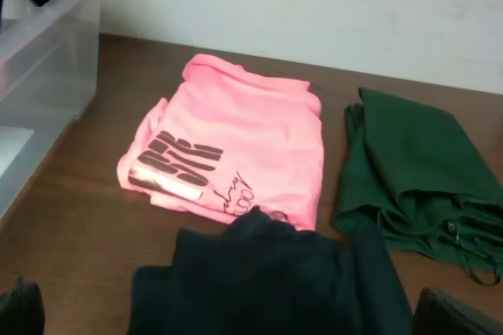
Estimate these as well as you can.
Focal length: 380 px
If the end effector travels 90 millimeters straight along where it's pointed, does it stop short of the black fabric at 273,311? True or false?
true
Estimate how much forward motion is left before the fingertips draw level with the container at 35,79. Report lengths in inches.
about 8.2 inches
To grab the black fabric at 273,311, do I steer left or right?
right
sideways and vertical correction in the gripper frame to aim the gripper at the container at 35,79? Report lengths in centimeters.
left 14.2 centimeters / up 2.2 centimeters
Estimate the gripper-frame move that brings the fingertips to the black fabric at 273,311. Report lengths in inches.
right 1.1 inches / down 4.2 inches / forward 4.4 inches
